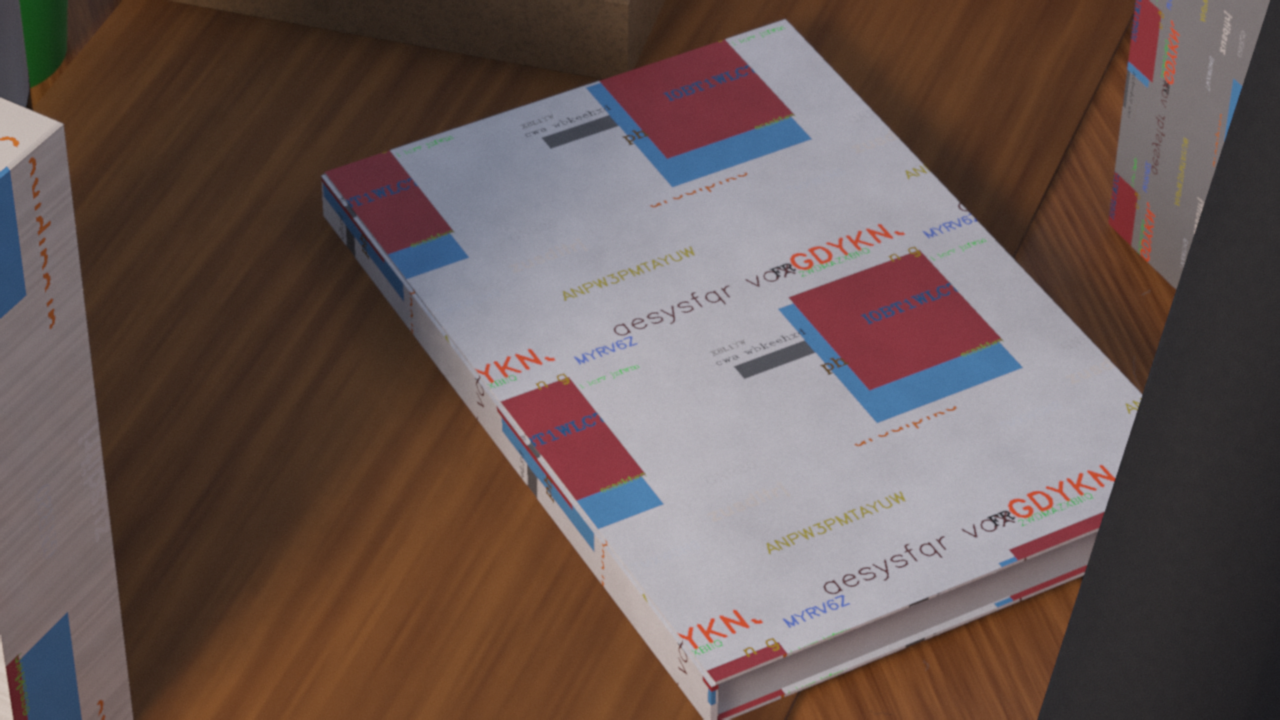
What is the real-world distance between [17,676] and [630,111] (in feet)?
0.99

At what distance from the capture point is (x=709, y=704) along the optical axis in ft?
3.09

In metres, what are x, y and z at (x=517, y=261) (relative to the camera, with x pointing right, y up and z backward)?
(-0.034, 0.028, -1.054)

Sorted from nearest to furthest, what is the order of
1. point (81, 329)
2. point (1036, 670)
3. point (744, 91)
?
1. point (81, 329)
2. point (1036, 670)
3. point (744, 91)

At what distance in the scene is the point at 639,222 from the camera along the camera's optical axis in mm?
1067

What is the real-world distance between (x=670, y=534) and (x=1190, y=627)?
1.140 ft

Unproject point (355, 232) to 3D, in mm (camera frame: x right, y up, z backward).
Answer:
(-81, 36, -1071)

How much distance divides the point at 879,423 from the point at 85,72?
0.29 m

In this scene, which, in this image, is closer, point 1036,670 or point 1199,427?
point 1199,427

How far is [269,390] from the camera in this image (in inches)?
40.81

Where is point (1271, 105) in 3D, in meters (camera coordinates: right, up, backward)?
(0.099, 0.040, -0.590)

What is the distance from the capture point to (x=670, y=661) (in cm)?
95.6

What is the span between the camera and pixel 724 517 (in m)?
0.98

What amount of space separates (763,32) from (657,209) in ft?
0.29

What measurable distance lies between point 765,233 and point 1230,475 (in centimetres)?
45.2

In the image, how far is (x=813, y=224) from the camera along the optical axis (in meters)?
1.07

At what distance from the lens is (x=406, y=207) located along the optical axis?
3.512 ft

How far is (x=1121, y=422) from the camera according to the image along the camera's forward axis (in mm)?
1008

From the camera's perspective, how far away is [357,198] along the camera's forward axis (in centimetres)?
107.3

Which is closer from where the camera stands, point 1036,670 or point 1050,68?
point 1036,670

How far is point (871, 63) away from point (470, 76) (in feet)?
0.40

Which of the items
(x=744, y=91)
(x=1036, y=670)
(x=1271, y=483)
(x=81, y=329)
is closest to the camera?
(x=1271, y=483)
